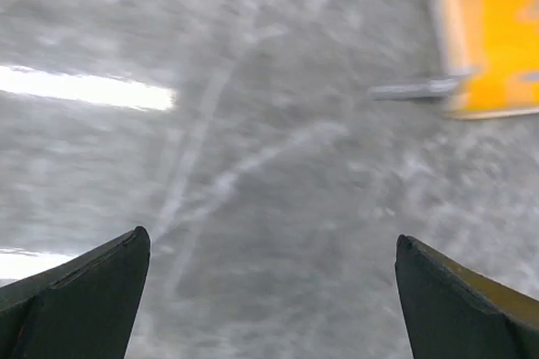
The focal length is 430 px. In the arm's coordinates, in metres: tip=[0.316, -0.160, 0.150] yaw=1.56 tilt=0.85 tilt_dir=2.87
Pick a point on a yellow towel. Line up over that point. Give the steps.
Yellow towel: at (537, 4)
Going straight down, the gripper lands at: (222, 204)
Error right in the image ≈ 0.199 m
Error up in the image ≈ 0.132 m
Image right, in the arm's axes = (cos(yaw), sin(yaw)) = (cos(1.56), sin(1.56)) = (0.011, 1.000)
Image up, in the arm's axes = (-sin(yaw), cos(yaw)) = (-1.000, 0.011)
Move = error right × image right + error up × image up = 0.199 × (0.011, 1.000) + 0.132 × (-1.000, 0.011) = (-0.130, 0.200) m
Target = tip + move = (0.316, -0.160) + (-0.130, 0.200) = (0.186, 0.040) m
Length of the move = √((-0.130)² + 0.200²) = 0.239 m
Lined up to begin with (within 0.02 m)? 0.239 ≥ 0.02, so no
